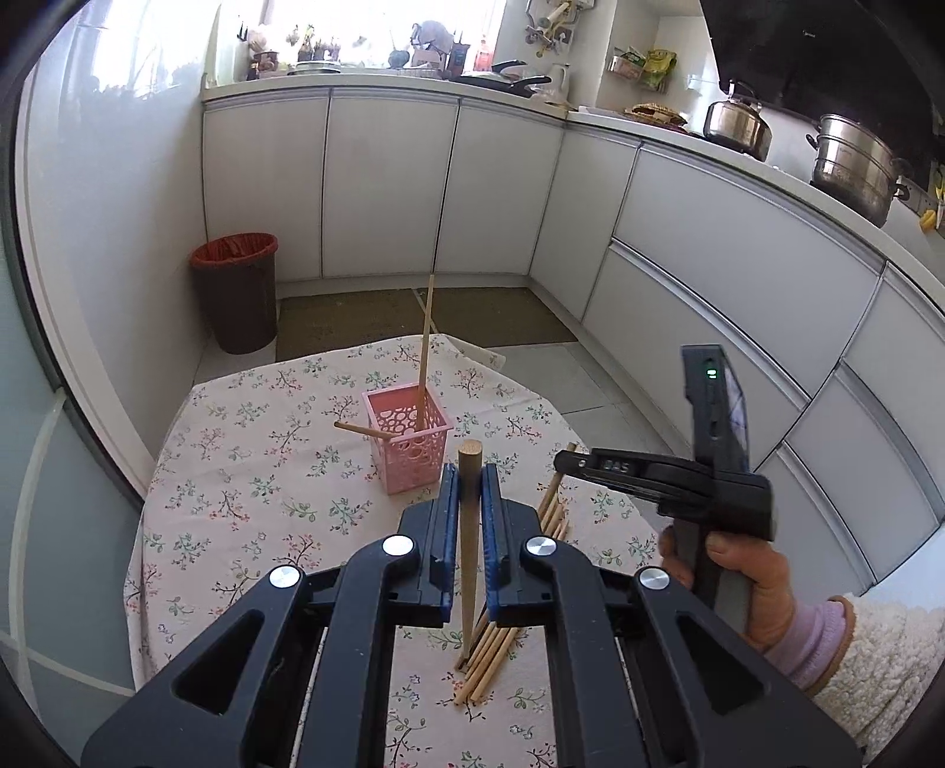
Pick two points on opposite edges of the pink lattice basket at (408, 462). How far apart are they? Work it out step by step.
Actual size ≈ 11.9 cm
Edges: (402, 385), (422, 486)
Size in the image = √((422 - 402)² + (486 - 385)²) = 103 px
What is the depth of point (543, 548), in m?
0.077
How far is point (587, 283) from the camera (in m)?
1.111
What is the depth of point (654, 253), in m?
0.832
